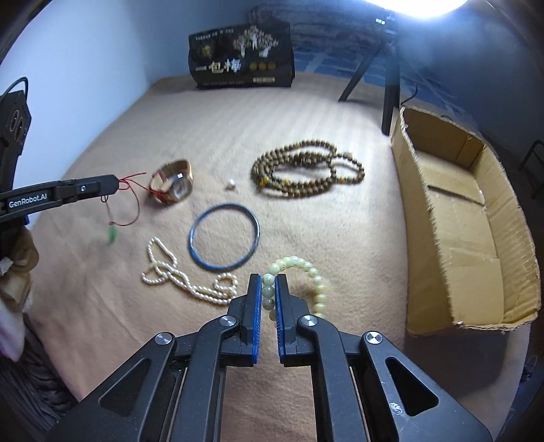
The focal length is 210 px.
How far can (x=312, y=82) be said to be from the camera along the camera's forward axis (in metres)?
0.371

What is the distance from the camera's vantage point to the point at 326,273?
0.531 ft

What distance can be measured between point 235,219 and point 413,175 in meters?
0.171

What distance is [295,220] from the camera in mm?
191

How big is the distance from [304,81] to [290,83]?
0.135 feet

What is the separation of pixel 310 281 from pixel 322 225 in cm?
5.3

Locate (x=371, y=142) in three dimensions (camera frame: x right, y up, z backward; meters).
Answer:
(0.143, 0.115, -0.247)

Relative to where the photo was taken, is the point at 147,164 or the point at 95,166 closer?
the point at 147,164

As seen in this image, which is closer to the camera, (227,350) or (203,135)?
(227,350)

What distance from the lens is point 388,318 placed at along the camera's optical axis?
13.5 centimetres

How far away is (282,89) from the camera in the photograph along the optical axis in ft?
1.172

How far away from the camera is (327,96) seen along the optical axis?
1.082ft

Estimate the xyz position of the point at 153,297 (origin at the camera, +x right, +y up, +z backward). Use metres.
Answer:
(-0.105, -0.066, -0.163)

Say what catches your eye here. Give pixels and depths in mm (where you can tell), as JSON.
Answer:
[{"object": "pale green bead bracelet", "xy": [308, 268]}, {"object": "blue bangle", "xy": [224, 241]}, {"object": "small pearl stud", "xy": [231, 184], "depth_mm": 219}, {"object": "open cardboard box", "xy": [459, 218]}, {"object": "white pearl strand", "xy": [180, 275]}]

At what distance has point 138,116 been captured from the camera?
379mm

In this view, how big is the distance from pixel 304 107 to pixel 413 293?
312 millimetres

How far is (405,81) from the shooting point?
43.6 centimetres

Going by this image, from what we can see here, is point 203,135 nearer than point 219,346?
No
